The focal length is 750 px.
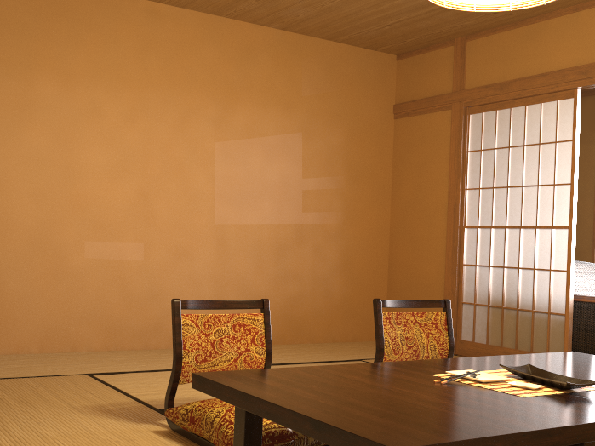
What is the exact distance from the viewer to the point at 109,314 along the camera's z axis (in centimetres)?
520

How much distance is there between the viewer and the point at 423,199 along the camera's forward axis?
6334 millimetres

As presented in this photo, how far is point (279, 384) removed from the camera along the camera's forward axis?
7.75 ft

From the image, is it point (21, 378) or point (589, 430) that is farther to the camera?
point (21, 378)

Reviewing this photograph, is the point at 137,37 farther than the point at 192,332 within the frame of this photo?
Yes

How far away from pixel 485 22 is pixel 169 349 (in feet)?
10.9

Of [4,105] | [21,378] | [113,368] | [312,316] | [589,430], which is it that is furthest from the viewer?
[312,316]

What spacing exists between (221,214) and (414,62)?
7.20ft

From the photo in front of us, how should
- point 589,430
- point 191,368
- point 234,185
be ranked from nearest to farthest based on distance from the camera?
point 589,430 → point 191,368 → point 234,185

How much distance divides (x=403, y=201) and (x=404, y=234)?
11.2 inches

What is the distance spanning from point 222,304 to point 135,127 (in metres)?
2.39

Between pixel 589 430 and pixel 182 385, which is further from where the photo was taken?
pixel 182 385

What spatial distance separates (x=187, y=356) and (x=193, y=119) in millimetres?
2774

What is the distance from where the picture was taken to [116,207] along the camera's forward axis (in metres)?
5.23

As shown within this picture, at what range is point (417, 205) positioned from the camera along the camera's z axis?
6385 mm

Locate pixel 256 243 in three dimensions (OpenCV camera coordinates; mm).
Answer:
(-320, 163, 5884)

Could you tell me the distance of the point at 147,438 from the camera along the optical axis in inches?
117

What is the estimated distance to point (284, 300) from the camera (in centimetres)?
603

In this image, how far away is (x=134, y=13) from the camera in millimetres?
5304

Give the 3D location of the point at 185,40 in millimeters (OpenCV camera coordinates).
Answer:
(-828, -1344, 5533)

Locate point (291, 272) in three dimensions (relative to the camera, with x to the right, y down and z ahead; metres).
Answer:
(-0.05, 0.40, 6.07)

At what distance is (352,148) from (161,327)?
224 cm

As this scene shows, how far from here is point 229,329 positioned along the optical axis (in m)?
3.32
